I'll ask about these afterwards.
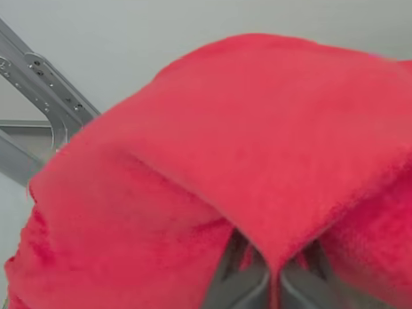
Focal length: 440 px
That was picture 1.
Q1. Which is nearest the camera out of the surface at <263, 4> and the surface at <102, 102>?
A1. the surface at <263, 4>

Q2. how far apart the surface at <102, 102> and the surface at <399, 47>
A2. 44.1 cm

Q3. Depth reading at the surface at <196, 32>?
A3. 53.1 cm

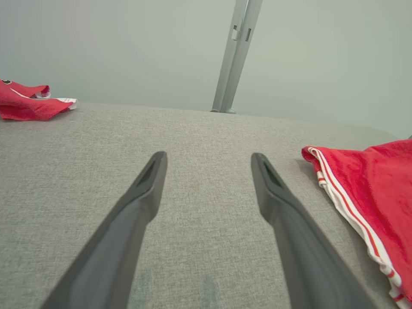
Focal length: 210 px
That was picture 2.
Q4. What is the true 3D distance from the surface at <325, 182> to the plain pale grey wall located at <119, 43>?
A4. 58.3 cm

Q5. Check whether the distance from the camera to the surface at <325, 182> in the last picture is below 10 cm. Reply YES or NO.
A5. NO

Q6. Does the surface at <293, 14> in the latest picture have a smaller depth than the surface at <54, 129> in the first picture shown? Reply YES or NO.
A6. YES

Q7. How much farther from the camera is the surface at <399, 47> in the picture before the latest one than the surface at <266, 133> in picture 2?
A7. 9.5 cm

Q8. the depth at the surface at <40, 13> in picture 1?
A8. 58.0 cm

